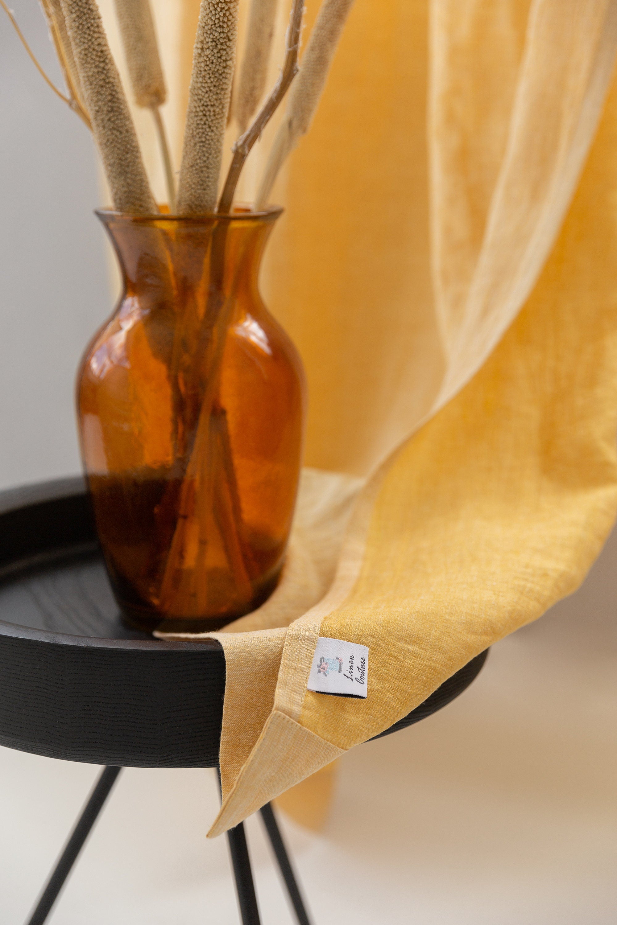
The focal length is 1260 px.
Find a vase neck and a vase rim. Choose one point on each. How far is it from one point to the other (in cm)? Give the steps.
Vase neck: pixel (188, 252), depth ~ 61.5 cm
Vase rim: pixel (194, 219), depth ~ 60.1 cm
Difference in the image plane ~ 1.4 cm
Depth difference = 61.5 - 60.1 = 1.4 cm
Straight-line distance = sqrt(difference in the image plane**2 + depth difference**2) = sqrt(1.4**2 + 1.4**2) = 2.0 cm
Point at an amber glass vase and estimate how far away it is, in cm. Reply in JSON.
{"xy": [192, 421], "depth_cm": 62.8}
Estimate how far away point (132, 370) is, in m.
0.625
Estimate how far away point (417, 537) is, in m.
0.739
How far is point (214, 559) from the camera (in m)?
0.662
